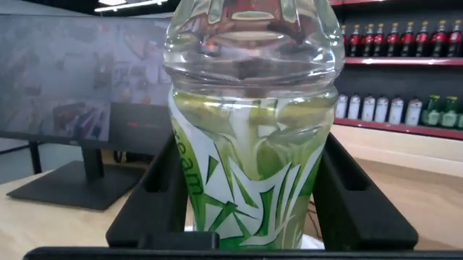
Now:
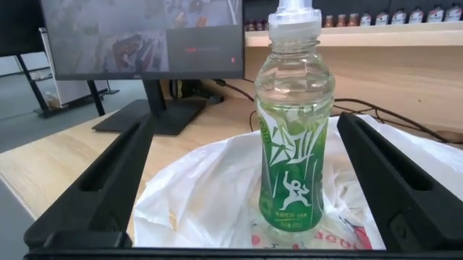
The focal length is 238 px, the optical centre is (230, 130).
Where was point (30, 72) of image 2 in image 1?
out of view
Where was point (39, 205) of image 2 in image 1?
out of view
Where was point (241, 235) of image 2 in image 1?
out of view
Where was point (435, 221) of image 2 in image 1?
on the gripper
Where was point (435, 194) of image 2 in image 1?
on the gripper
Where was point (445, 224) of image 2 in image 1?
on the gripper
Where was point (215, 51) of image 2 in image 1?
[157, 129]
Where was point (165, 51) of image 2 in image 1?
[107, 122]
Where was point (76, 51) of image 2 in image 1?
[11, 109]
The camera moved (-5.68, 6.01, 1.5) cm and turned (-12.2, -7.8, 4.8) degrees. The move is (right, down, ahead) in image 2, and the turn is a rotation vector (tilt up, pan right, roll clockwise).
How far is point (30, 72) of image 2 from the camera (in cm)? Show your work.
Match in image 1: out of view, so can't triangulate
Depth by eye ≈ 296.2 cm
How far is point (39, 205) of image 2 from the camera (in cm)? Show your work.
Match in image 1: out of view, so can't triangulate
Depth by eye ≈ 34.7 cm
